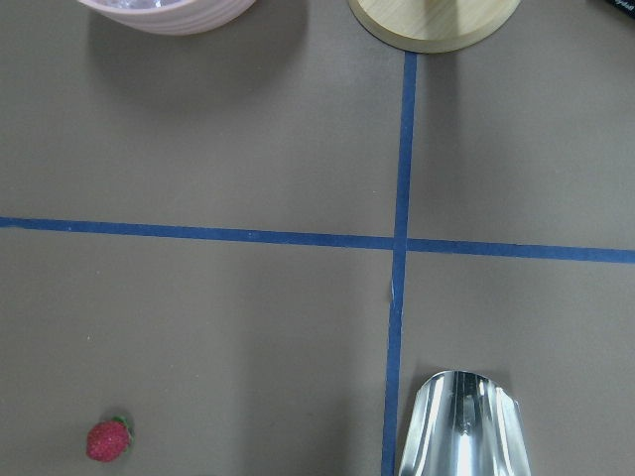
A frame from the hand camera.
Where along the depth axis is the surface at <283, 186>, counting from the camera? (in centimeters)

38.1 centimeters

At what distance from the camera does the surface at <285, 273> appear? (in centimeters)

37.5 centimeters

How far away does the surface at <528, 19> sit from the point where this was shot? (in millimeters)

365 millimeters

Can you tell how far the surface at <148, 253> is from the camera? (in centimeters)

39.3 centimeters

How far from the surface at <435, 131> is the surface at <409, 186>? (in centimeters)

4.9 centimeters

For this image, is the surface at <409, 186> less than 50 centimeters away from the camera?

yes

